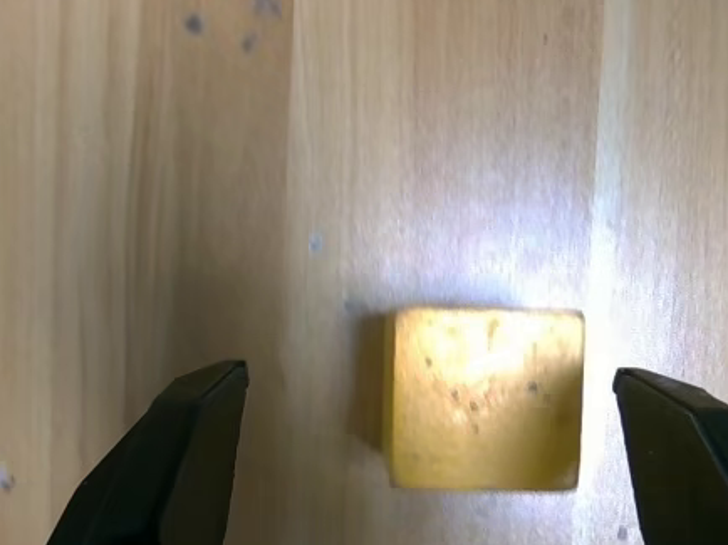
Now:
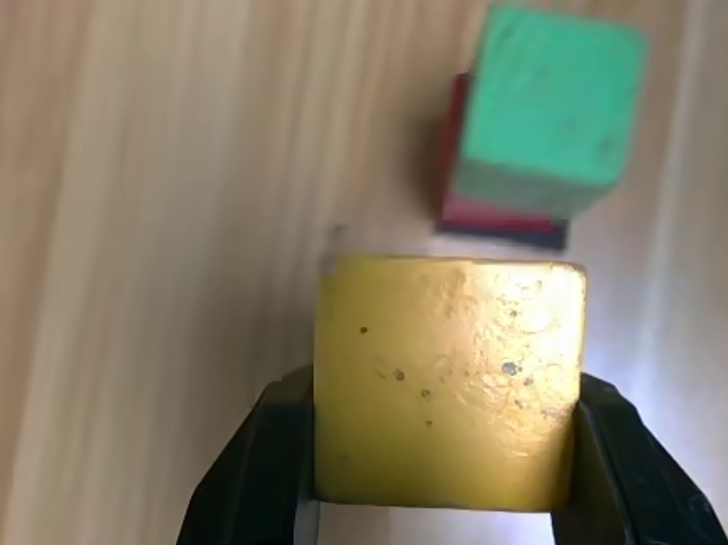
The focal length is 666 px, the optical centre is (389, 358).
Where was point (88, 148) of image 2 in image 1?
out of view
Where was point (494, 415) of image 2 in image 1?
moved
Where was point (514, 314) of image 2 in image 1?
moved
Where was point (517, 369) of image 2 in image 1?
moved
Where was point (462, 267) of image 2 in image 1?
moved
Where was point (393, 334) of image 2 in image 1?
moved
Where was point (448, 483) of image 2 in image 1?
moved
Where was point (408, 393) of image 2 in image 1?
moved
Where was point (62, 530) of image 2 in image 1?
out of view
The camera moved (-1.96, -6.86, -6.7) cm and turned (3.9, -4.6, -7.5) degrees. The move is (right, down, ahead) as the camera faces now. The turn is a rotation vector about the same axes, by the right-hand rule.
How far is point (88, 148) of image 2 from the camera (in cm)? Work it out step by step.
In image 1: out of view, so can't triangulate
Depth ~ 24.8 cm
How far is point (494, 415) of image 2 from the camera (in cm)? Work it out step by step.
In image 1: it moved, so can't triangulate
Depth ~ 9.8 cm
